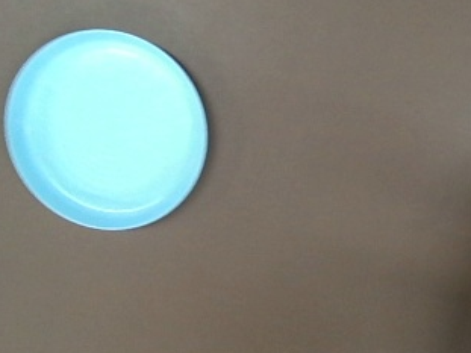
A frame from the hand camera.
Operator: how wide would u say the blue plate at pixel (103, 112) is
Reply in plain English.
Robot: Close to 18.7 cm.
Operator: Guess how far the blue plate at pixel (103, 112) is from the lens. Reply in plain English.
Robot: About 55.1 cm from the camera.
